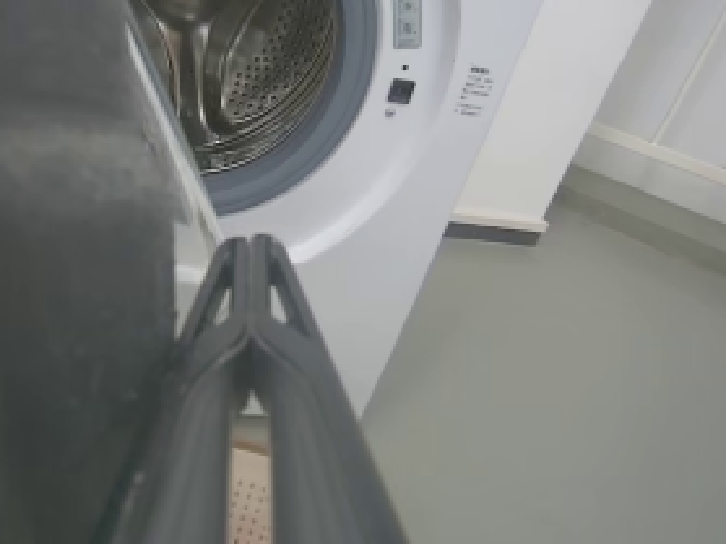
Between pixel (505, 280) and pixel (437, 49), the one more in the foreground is pixel (437, 49).
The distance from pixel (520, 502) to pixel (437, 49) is 610 mm.
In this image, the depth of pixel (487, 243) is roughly 1447 mm.
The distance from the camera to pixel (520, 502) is 810 mm.
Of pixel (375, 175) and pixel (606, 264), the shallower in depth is pixel (375, 175).
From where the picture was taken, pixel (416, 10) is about 491 mm away.
